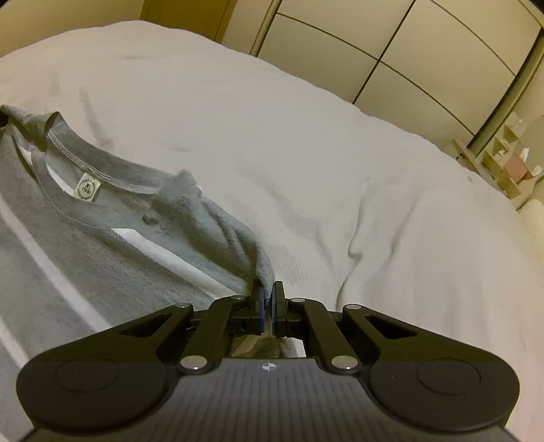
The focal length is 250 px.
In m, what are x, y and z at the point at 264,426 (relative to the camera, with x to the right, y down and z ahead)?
(-0.001, 0.038, 0.039)

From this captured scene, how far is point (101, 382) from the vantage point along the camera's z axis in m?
0.04

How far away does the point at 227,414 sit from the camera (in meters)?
0.04

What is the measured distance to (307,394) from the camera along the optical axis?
46mm

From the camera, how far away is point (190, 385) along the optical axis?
0.05 meters

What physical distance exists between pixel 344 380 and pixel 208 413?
0.100 feet

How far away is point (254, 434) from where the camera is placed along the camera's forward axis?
37 millimetres

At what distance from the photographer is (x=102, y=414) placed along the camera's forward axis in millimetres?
33

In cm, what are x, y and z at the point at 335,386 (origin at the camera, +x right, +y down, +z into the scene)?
(1.5, 3.4, 4.7)

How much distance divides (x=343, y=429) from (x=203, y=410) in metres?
0.03

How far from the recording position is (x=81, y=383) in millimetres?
40

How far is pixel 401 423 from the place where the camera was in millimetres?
35

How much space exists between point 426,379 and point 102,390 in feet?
0.25

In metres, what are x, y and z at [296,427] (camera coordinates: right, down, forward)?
(0.005, 0.038, 0.038)

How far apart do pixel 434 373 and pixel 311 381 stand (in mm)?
31

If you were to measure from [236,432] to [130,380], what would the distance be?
2.9cm

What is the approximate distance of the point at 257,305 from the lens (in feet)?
0.34
